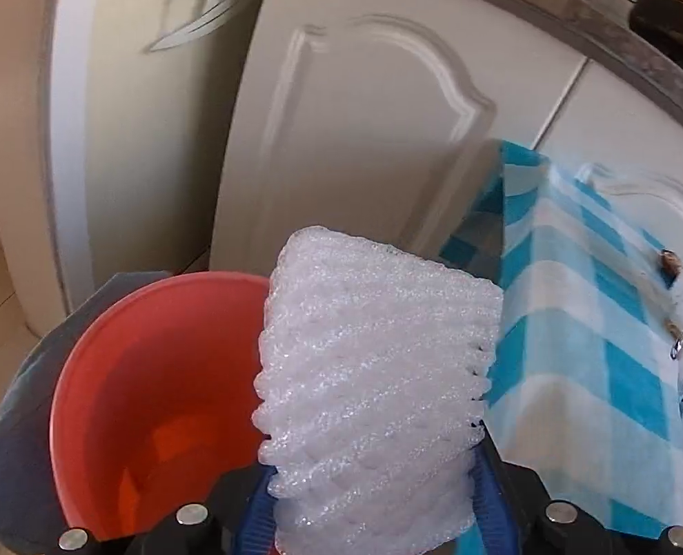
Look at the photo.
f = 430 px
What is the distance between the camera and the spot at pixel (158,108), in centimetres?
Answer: Its depth is about 54.6 centimetres.
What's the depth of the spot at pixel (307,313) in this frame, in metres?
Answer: 0.093 metres from the camera.
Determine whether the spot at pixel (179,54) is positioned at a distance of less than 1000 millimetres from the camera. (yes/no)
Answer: Yes.
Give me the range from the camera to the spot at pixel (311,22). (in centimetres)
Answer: Approximately 47.7 centimetres.
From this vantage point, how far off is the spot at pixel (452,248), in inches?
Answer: Somewhere near 22.5 inches.
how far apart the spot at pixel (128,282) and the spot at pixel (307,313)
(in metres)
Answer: Estimated: 0.235 metres.
